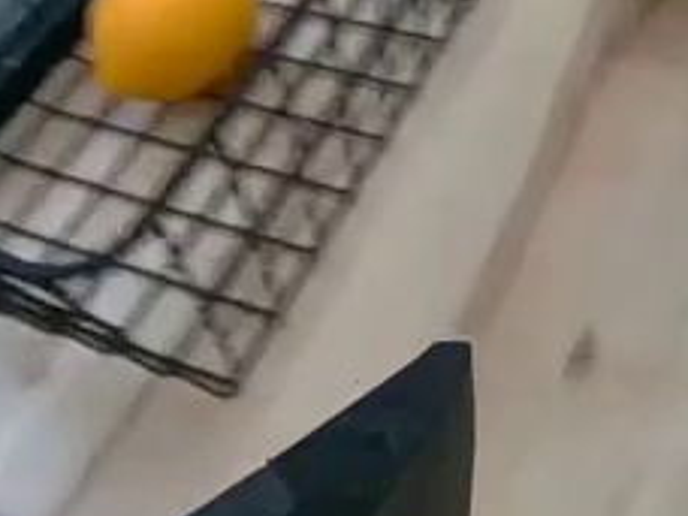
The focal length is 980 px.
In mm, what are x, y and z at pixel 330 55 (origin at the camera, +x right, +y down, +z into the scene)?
(-4, -89, 437)

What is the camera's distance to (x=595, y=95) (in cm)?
38.6

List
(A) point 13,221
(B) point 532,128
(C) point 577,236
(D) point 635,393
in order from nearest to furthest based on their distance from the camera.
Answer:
(D) point 635,393, (C) point 577,236, (B) point 532,128, (A) point 13,221

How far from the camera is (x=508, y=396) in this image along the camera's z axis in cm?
32.7

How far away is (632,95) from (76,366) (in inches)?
9.20

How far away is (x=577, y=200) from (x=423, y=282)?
0.07 metres

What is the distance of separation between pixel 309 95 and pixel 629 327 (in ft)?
0.58

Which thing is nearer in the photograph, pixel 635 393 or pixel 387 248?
pixel 635 393

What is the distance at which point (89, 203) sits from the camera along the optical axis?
42.6 cm

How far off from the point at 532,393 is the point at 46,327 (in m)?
0.18

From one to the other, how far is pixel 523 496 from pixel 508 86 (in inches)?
6.87

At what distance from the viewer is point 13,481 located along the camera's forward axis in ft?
1.20

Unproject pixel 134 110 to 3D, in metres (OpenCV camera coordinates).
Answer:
(-0.087, -0.064, 0.447)

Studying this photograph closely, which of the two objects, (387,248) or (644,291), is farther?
(387,248)

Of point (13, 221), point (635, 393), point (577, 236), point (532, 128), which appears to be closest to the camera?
point (635, 393)

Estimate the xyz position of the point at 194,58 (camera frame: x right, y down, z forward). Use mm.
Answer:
(-57, -80, 410)

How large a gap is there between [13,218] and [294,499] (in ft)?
1.25

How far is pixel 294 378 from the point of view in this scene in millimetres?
355

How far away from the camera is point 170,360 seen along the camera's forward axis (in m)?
0.37

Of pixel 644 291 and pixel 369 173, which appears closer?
pixel 644 291

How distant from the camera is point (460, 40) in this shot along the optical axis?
422mm

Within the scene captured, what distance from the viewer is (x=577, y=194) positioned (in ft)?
1.19

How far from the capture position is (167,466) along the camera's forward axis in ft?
1.15
